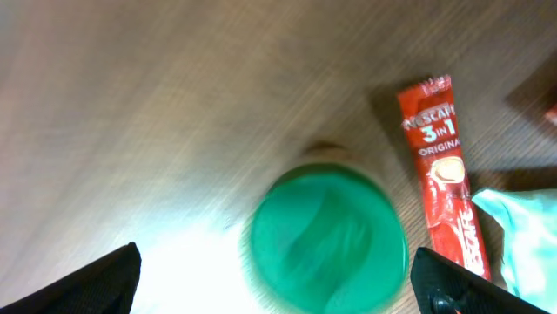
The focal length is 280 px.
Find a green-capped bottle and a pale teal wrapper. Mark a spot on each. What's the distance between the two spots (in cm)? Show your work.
Green-capped bottle: pixel (329, 240), depth ≈ 11.4 cm
Pale teal wrapper: pixel (526, 240), depth ≈ 14.3 cm
Difference across the image ≈ 10.7 cm
Depth difference = 14.3 − 11.4 = 2.9 cm
Distance = √(difference across the image² + depth difference²) = √(10.7² + 2.9²) = 11.1 cm
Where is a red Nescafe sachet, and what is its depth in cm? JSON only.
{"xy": [439, 166], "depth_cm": 15.9}
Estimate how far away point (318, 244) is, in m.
0.115
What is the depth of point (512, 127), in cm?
16.4
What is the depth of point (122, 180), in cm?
23.4
